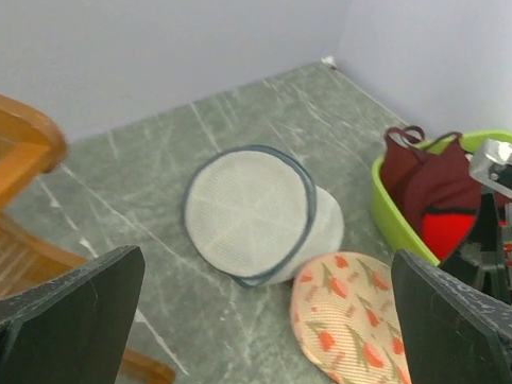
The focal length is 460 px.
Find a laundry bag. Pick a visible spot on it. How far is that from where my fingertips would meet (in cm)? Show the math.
Where the fingertips would meet: pixel (265, 258), depth ≈ 14.9 cm
Laundry bag: pixel (261, 217), depth ≈ 57.0 cm
Forward = object depth - fingertip depth = 57.0 - 14.9 = 42.1 cm
Right of the fingertips ≈ -2.2 cm
Down from the fingertips ≈ -0.1 cm
Total distance = √(forward² + right² + down²) = √(42.1² + (-2.2)² + (-0.1)²) = 42.2 cm
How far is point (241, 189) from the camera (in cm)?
57.7
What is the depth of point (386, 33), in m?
0.890
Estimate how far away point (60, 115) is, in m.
0.615
